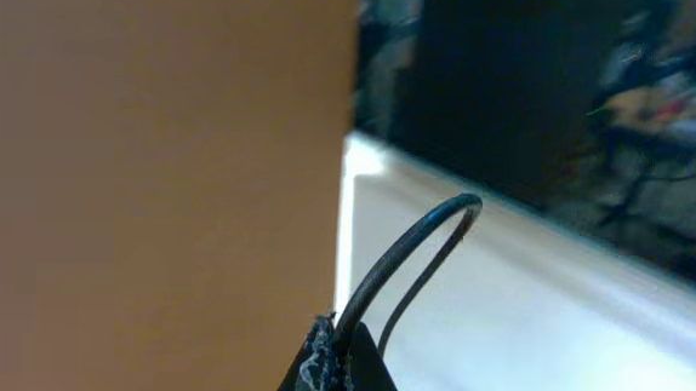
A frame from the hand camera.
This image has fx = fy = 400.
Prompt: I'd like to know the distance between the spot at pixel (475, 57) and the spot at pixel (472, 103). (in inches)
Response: 2.3

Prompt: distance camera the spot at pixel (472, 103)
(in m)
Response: 0.528

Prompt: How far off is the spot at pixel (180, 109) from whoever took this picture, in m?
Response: 0.347

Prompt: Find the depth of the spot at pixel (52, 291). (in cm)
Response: 32.8

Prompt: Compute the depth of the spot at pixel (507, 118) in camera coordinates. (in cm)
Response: 49.8

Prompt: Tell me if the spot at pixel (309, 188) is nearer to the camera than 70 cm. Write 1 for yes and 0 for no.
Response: 1

